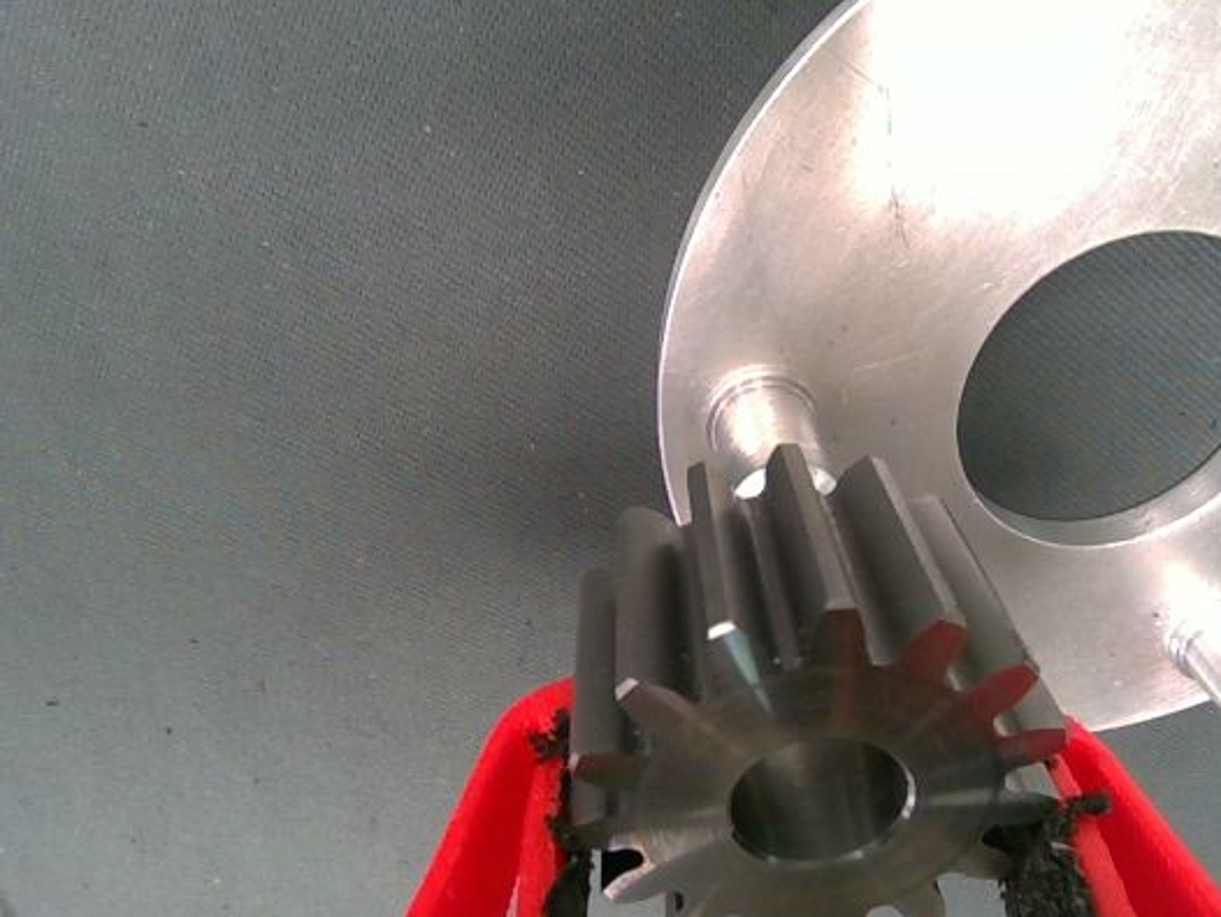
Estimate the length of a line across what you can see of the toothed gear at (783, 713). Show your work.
True size: about 3.6 cm
Opposite edges: (600, 846), (952, 592)
Apparent size = sqrt((952 - 600)^2 + (846 - 592)^2) = 434 px
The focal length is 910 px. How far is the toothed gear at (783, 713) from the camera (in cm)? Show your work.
Distance = focal length * true size / apparent size = 910 * 3.6 / 434 = 7.5 cm
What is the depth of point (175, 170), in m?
0.113
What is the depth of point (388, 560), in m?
0.145
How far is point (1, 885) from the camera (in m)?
0.178
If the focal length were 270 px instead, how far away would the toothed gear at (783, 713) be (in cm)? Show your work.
Distance = focal length * true size / apparent size = 270 * 3.6 / 434 = 2.2 cm
